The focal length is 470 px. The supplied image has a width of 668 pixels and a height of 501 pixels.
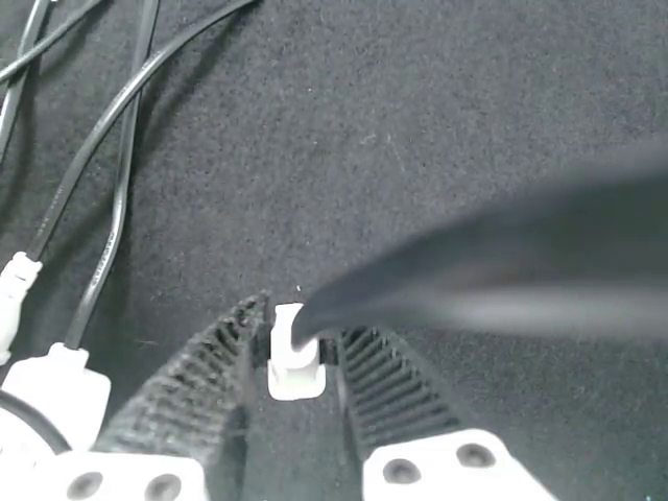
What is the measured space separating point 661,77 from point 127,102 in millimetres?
189

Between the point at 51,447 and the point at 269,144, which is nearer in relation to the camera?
the point at 51,447

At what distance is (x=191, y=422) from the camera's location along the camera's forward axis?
0.282 ft

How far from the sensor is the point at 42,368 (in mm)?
143

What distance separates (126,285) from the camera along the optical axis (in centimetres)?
16.9

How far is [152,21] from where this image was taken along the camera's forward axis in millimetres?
177

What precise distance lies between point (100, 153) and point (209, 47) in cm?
5.6

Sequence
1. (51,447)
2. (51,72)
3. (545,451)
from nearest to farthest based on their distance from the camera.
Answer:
1. (51,447)
2. (545,451)
3. (51,72)

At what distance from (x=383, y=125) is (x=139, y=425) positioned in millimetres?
124

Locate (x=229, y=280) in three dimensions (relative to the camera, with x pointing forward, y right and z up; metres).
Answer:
(0.167, -0.035, -0.013)

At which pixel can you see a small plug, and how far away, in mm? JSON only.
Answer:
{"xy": [291, 367], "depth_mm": 117}

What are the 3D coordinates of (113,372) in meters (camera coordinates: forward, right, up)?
(0.167, -0.075, -0.045)

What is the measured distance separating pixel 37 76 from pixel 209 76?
0.066 metres

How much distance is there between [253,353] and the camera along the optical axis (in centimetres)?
11.0

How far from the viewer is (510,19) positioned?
169 mm

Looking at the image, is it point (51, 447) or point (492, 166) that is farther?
point (492, 166)

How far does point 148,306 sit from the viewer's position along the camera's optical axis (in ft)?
0.552

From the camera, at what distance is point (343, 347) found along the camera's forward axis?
11.1 cm
